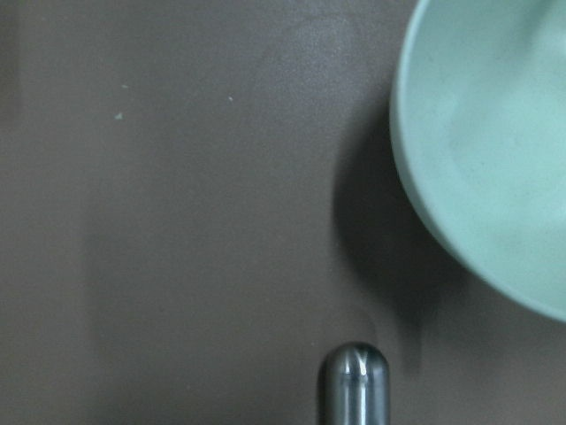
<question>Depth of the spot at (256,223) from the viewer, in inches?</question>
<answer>6.8</answer>
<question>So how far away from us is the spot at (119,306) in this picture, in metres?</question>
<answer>0.170</answer>
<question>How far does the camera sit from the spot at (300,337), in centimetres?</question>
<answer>17.3</answer>
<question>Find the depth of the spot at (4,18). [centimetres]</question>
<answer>17.1</answer>
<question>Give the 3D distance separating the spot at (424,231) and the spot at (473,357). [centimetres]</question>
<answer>5.8</answer>
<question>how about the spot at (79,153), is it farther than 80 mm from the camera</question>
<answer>yes</answer>
